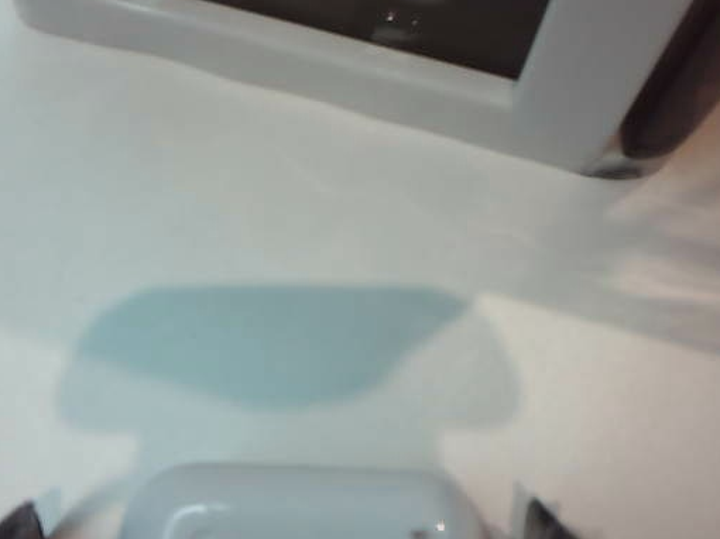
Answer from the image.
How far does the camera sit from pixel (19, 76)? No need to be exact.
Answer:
The depth of pixel (19, 76) is 6 inches.
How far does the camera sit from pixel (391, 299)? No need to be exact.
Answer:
The depth of pixel (391, 299) is 5 inches.
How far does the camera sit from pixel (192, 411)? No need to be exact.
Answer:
The depth of pixel (192, 411) is 4 inches.
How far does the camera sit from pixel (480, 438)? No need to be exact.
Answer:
The depth of pixel (480, 438) is 4 inches.
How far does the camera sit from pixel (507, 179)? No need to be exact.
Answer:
The depth of pixel (507, 179) is 5 inches.
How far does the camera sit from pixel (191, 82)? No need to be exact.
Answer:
The depth of pixel (191, 82) is 6 inches.
